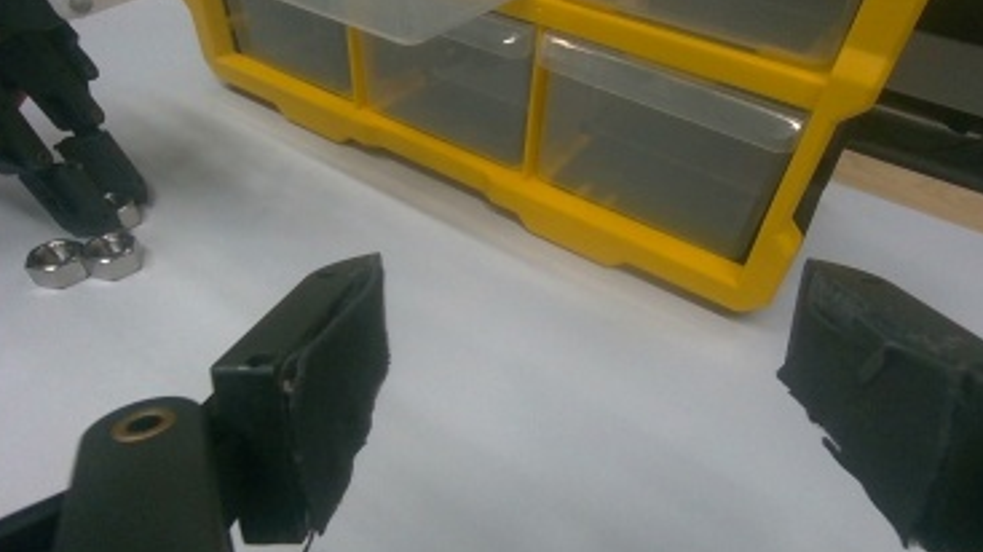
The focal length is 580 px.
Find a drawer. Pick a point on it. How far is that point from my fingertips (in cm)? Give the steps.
Where the fingertips would meet: at (575, 296), depth ~ 11.2 cm
Drawer: at (670, 148), depth ~ 26.0 cm
Forward = object depth - fingertip depth = 26.0 - 11.2 = 14.8 cm
Right of the fingertips ~ 5.4 cm
Down from the fingertips ~ -5.7 cm
Total distance = sqrt(forward**2 + right**2 + down**2) = sqrt(14.8**2 + 5.4**2 + (-5.7)**2) = 16.8 cm
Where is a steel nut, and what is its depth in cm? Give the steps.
Position in the image: (113, 255)
Edges: (112, 234), (112, 280)
Size in pixels = 280 - 234 = 46 px
True size ~ 2.2 cm
Depth = focal length * true size / size in pixels = 580 * 2.2 / 46 = 27.7 cm
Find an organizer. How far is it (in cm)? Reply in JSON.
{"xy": [630, 97], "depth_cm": 24.4}
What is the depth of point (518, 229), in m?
0.318
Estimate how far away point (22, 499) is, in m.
0.194
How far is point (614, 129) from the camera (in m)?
0.271
